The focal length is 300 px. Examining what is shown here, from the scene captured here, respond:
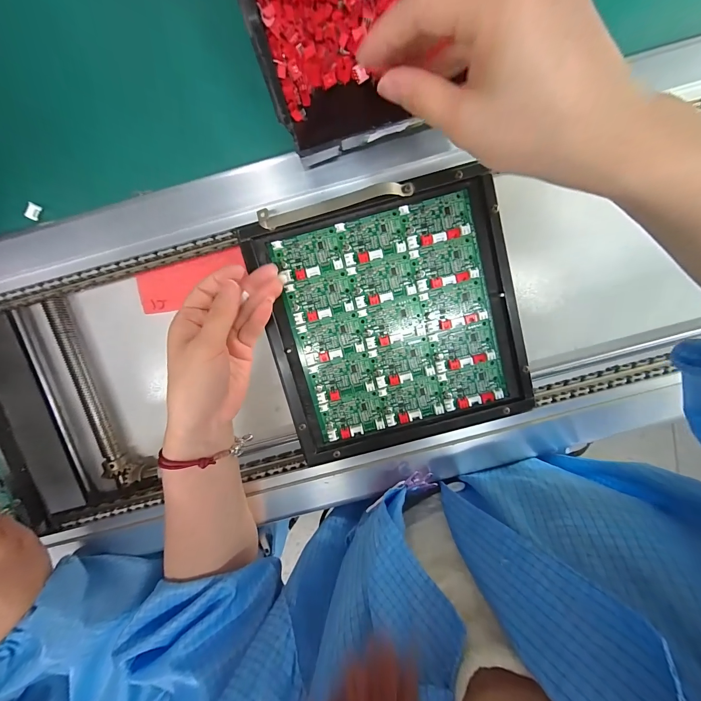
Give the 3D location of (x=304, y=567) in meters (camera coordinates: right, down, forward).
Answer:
(-0.039, 0.184, 0.257)

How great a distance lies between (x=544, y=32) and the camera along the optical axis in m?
0.107

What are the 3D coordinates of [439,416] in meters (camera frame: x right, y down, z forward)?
(0.087, 0.064, 0.296)

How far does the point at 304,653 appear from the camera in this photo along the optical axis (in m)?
0.211

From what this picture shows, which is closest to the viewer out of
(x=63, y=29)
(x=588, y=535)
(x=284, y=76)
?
(x=588, y=535)

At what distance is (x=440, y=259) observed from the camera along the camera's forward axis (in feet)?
0.911

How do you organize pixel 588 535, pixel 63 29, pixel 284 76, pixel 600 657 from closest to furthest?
pixel 600 657 < pixel 588 535 < pixel 284 76 < pixel 63 29

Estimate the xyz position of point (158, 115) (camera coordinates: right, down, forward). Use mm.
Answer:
(-201, -245, 316)

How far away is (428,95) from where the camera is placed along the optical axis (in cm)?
14.3

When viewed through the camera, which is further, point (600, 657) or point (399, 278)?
point (399, 278)

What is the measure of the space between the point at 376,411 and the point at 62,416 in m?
0.372

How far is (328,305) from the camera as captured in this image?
0.282 metres

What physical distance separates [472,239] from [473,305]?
0.059 meters

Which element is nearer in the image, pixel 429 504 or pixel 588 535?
pixel 588 535

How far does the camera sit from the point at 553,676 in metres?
0.134

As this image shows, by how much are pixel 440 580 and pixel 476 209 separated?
290mm

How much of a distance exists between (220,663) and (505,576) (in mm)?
196

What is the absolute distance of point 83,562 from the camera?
0.892ft

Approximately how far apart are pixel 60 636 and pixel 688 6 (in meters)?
0.682

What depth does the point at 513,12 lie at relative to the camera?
0.348 ft

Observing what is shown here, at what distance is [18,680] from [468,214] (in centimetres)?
48.4

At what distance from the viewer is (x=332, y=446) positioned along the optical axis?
0.983 feet

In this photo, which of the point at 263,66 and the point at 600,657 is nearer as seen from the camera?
the point at 600,657
